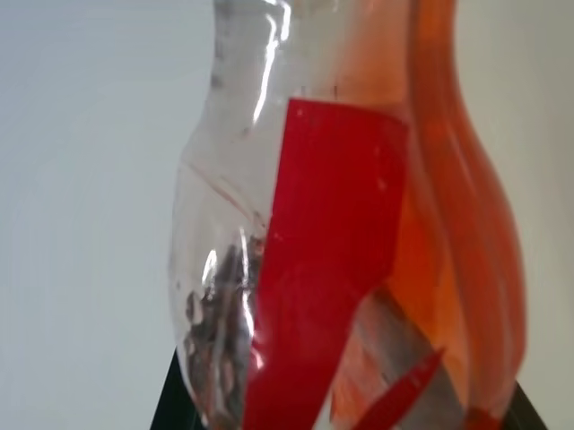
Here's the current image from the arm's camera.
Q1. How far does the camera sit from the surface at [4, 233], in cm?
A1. It's about 35.9 cm away.

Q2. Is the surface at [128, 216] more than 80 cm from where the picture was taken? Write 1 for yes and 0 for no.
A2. 0

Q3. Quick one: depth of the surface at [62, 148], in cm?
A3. The depth is 35.4 cm.

